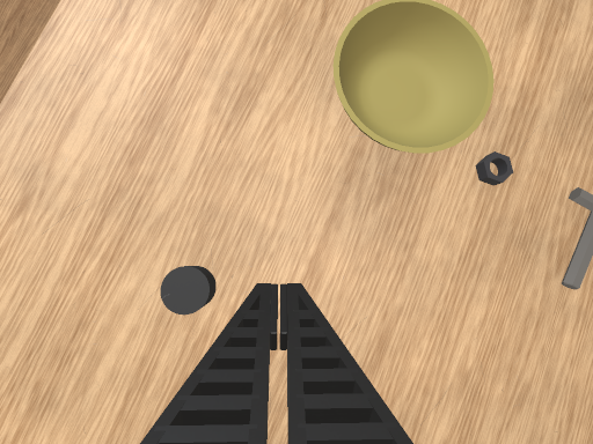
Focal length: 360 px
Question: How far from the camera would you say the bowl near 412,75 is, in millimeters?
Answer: Approximately 210 millimeters.

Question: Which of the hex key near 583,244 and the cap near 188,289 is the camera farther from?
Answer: The hex key sits farther back.

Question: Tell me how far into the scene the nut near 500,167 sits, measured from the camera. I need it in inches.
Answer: 8.2 inches.

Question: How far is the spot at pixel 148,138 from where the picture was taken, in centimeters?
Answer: It's roughly 19.6 centimeters from the lens.

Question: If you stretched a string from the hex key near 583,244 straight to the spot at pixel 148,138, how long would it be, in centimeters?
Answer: My estimate is 25.3 centimeters.

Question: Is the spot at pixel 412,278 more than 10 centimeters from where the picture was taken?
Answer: Yep.

